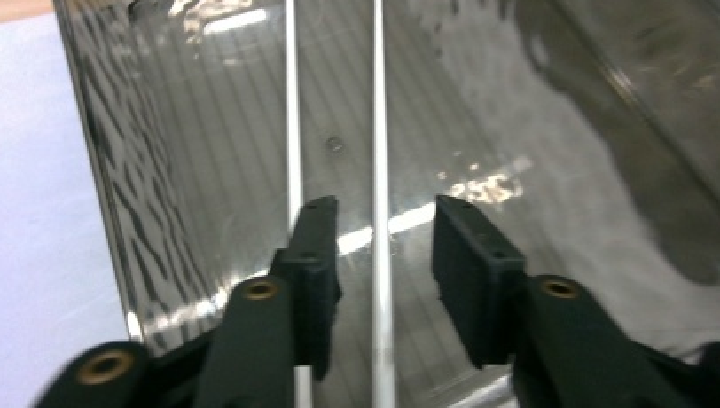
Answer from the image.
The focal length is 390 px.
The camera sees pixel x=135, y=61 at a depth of 19.1 centimetres.
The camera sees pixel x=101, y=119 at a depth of 11.3 centimetres.
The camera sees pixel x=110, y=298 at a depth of 15.7 centimetres.
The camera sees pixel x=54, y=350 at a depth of 14.9 centimetres.
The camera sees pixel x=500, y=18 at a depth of 15.7 centimetres.
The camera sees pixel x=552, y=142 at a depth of 15.6 centimetres.
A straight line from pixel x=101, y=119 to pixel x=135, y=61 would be 9.9 centimetres long.
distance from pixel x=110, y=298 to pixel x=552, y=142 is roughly 19.2 centimetres
